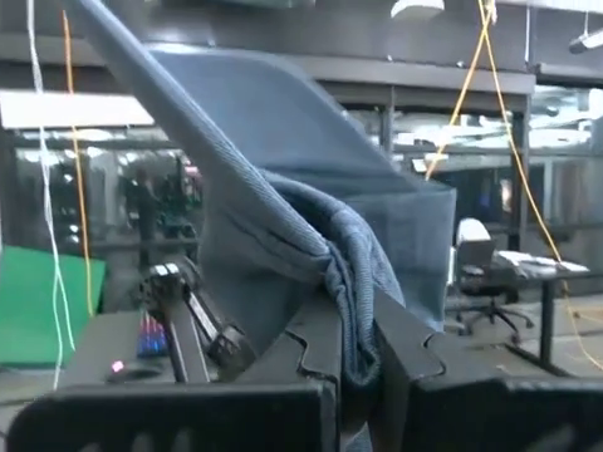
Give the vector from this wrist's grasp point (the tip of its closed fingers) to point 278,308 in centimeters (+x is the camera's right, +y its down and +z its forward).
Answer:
(-2.0, 0.5, 0.6)

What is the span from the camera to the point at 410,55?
12.783ft

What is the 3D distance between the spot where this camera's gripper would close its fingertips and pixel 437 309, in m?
0.051

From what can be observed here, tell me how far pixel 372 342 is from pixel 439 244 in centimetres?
8.0

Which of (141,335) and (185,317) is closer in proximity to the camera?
(185,317)

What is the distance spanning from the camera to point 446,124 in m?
4.186

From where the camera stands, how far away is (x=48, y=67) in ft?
11.008

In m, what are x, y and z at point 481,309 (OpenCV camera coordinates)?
(1.740, 0.806, 3.863)

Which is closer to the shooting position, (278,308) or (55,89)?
(278,308)

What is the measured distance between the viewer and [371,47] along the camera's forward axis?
3.810m

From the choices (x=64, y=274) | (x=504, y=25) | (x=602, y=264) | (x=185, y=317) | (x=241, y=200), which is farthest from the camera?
(x=602, y=264)

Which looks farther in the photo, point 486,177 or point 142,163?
point 486,177

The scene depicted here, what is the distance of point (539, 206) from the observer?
4.546 metres

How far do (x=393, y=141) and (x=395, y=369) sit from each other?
4.234 metres

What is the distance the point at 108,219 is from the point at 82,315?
2.778ft

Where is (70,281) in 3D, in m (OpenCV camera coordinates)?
(-1.877, 0.456, 3.348)

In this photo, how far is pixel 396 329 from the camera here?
0.245 feet

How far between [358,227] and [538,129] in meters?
5.172

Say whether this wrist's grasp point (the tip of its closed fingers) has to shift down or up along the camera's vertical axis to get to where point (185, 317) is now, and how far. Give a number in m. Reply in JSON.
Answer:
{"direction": "down", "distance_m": 0.114}

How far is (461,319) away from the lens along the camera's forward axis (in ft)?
12.735

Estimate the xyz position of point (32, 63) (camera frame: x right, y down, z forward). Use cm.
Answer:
(-218.9, -132.2, 333.3)

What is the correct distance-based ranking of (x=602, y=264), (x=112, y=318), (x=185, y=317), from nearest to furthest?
(x=185, y=317), (x=112, y=318), (x=602, y=264)

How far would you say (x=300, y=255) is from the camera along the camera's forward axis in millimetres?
100

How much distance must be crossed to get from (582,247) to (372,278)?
222.58 inches

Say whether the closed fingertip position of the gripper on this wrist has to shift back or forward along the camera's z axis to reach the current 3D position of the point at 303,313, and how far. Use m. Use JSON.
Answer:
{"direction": "back", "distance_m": 0.026}

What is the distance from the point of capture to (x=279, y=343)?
0.070 m

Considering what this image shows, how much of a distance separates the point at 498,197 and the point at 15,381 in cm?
470.9
